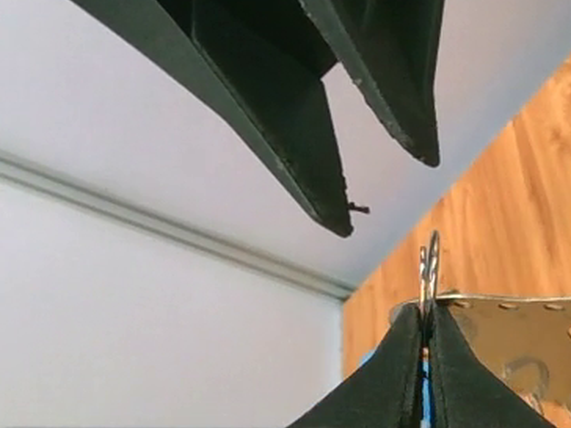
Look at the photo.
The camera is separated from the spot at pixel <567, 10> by 81.0 centimeters.
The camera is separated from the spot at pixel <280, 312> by 111.6 centimeters.
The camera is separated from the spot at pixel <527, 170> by 78.6 centimeters.
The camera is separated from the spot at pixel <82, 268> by 101.2 centimeters.
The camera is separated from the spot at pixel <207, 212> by 110.3 centimeters.
